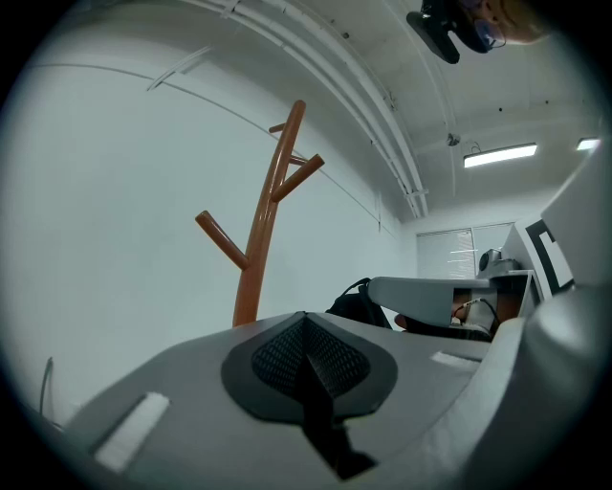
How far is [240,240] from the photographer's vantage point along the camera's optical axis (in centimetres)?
60.6

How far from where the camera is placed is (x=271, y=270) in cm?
69.7

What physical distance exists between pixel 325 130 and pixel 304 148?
1.693 feet

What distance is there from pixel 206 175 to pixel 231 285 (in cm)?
48.8

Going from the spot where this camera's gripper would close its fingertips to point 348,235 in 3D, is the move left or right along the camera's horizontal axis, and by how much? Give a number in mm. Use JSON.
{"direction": "right", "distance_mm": 355}

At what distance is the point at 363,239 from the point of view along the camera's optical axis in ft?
4.640

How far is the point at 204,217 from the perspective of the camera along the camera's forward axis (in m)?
0.131

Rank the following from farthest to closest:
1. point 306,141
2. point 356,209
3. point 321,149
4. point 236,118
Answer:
point 356,209 > point 321,149 > point 306,141 > point 236,118

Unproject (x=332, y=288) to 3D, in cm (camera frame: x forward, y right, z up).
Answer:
(100.0, 18.5, -32.3)

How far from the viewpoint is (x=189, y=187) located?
46.9 cm

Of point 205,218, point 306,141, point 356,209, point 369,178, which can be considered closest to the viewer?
point 205,218

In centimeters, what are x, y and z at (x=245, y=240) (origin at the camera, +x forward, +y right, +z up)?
(62.1, -27.5, 1.3)

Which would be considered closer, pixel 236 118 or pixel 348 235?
pixel 236 118

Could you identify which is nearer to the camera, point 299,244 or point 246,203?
point 246,203

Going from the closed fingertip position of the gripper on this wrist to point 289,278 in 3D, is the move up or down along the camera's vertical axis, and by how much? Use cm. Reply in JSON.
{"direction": "down", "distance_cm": 13.3}

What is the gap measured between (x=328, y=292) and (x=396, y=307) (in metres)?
0.918

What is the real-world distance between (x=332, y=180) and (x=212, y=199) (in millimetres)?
930

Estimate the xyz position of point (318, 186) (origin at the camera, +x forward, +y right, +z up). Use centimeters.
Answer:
(101.5, 9.2, 42.2)

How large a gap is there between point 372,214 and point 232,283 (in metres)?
1.647

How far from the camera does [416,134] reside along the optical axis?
1787 mm

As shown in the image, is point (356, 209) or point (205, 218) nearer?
point (205, 218)

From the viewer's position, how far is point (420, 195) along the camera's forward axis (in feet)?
6.293

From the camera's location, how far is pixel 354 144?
1.632 m

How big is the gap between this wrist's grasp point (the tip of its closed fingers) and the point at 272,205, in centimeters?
15.4

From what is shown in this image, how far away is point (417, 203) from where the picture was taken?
217.1cm

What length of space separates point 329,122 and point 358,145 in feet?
2.098

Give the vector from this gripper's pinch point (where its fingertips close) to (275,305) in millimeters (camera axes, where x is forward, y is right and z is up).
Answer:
(581, -163, -263)
